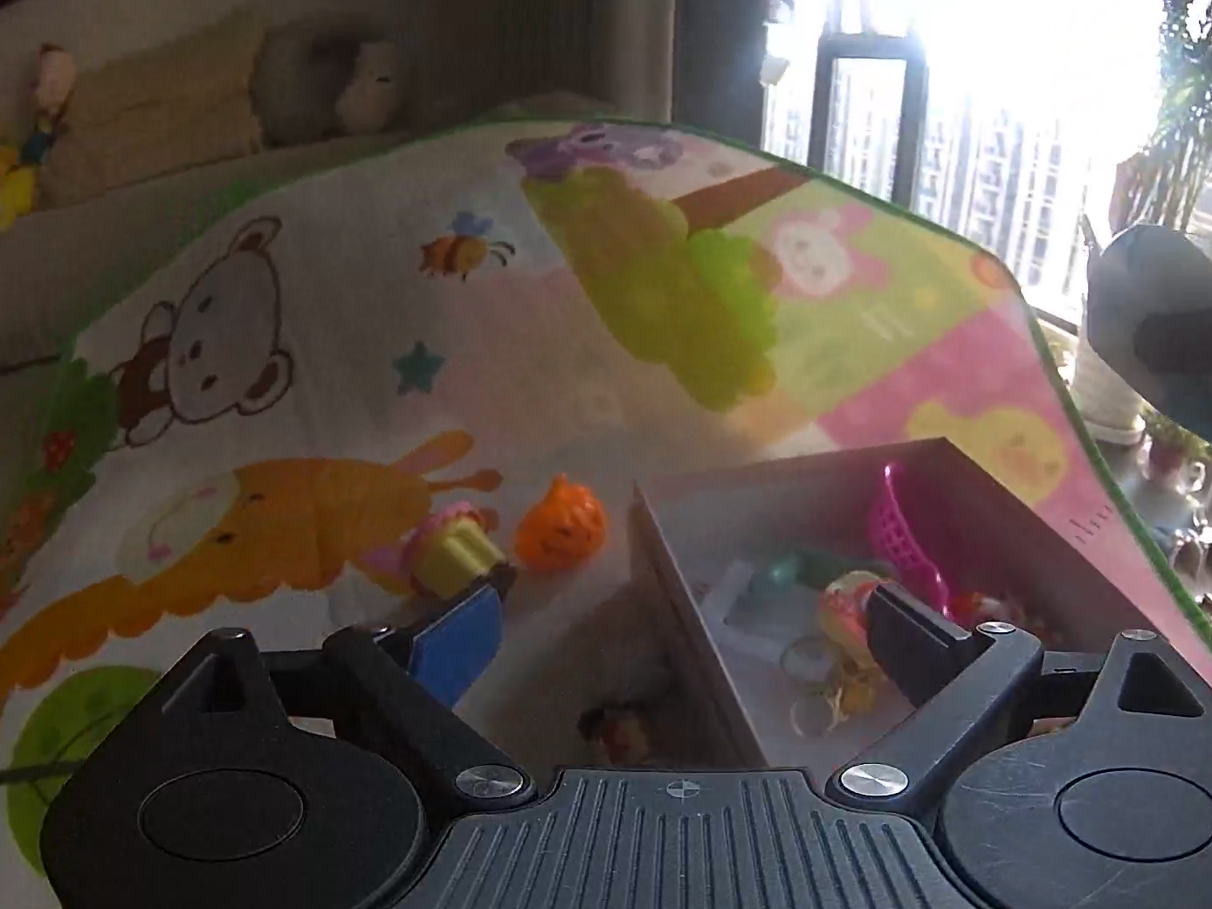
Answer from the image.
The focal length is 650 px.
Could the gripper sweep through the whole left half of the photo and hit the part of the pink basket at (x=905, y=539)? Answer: no
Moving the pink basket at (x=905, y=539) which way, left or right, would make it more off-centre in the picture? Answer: right
